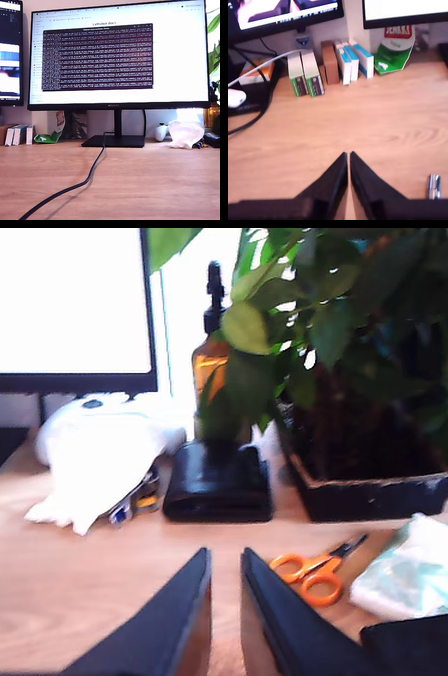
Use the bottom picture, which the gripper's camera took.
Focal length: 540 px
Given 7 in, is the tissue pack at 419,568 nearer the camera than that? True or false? False.
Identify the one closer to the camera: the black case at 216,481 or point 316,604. Point 316,604.
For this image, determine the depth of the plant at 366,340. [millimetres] 421 mm.
